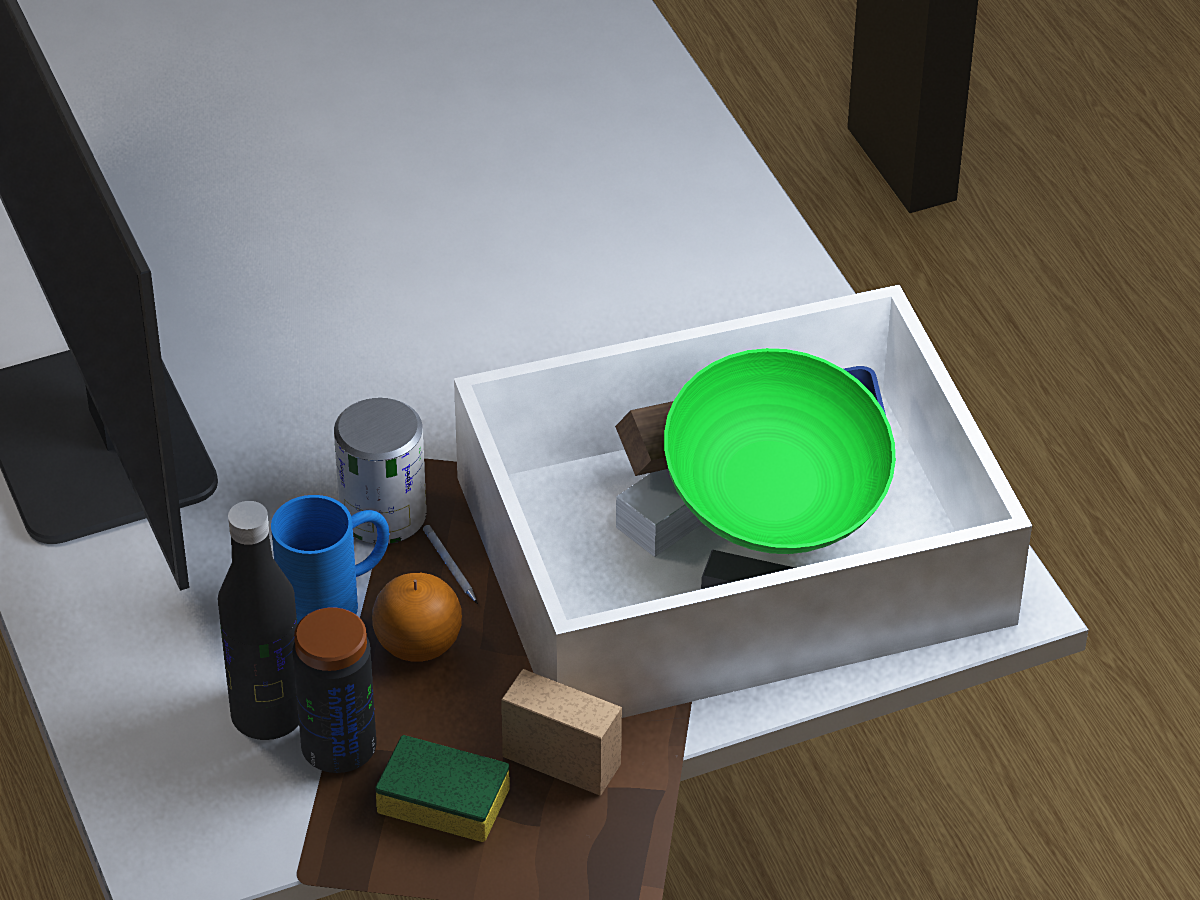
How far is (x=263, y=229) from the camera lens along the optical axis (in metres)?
3.132

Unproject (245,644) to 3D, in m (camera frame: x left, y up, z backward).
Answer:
(0.277, -0.152, -2.617)

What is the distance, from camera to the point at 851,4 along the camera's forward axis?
4.549 m

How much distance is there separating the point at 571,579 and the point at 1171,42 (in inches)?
77.38

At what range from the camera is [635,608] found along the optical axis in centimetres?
263.8

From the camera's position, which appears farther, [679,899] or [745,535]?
[679,899]

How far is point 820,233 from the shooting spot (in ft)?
13.846

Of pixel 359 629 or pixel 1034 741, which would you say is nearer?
pixel 359 629

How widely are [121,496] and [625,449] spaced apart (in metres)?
0.435

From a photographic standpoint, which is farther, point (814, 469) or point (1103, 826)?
point (1103, 826)

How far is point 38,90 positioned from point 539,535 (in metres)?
0.568

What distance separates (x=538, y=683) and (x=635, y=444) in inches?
10.56

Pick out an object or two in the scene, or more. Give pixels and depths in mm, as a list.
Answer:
- bowl (779,450): 2807 mm
- bottle (258,630): 2604 mm

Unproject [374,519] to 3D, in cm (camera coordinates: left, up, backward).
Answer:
(18.5, -5.7, -275.8)

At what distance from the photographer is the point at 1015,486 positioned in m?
3.910

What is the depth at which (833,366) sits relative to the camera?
109.80 inches

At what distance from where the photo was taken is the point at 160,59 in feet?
10.854

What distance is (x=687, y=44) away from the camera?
4.486 m
